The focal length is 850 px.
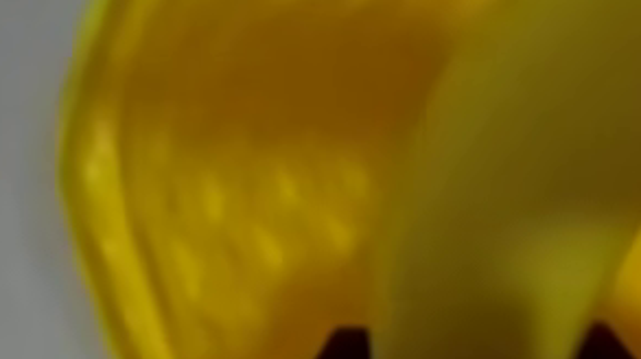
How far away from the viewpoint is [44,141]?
31.5 cm

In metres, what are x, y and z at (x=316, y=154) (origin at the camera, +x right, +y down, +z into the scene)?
(-0.001, -0.006, 0.205)

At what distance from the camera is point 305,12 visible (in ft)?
0.58

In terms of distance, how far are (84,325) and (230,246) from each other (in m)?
0.14

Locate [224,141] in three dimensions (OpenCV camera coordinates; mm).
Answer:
(-21, -8, 187)

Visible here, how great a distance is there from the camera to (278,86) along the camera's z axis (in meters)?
0.19

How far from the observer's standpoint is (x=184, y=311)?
0.18 meters

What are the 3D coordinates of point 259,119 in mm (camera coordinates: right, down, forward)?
(-14, -14, 191)

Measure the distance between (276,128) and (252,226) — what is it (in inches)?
0.92

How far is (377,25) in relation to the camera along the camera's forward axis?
190 millimetres

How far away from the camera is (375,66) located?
20.0 cm

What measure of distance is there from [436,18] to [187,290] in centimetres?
8.5

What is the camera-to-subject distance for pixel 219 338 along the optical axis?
0.597ft

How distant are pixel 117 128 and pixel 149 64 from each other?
1.4cm

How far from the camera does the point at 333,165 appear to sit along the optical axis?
209 mm

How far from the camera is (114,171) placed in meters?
0.17
